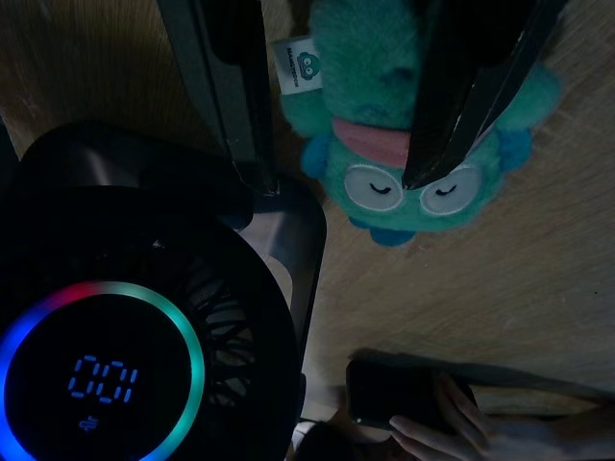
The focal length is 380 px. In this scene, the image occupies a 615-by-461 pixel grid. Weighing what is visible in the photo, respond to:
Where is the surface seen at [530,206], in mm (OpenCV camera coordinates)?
(97, -13, 165)

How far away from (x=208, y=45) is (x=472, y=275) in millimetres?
201

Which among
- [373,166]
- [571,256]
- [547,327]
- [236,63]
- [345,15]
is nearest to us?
[236,63]

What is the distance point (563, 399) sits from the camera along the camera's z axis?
42.3 cm

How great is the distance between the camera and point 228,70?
0.068m

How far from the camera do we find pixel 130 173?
181 mm

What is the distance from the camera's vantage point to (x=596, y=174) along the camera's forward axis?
0.145 meters

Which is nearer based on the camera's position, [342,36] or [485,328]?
[342,36]

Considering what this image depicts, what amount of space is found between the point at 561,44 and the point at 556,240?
0.337 feet

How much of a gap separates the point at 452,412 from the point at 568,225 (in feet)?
0.995

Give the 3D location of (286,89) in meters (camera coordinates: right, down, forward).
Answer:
(-0.007, -0.048, 0.123)

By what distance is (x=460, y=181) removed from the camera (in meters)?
0.126

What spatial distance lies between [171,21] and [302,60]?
58 millimetres

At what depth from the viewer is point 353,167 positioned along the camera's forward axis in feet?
0.439

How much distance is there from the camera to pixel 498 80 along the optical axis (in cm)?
6.7

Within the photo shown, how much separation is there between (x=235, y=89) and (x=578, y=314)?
267 mm

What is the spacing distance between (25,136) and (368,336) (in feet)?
0.931

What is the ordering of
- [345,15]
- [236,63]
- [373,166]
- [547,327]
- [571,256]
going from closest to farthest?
[236,63]
[345,15]
[373,166]
[571,256]
[547,327]

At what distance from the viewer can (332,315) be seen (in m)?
0.311

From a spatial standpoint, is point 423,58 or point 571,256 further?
point 571,256

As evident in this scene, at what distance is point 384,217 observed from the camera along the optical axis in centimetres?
14.6

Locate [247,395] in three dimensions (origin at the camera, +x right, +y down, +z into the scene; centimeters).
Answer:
(-2.0, 5.3, 12.6)

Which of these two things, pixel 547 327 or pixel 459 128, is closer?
pixel 459 128
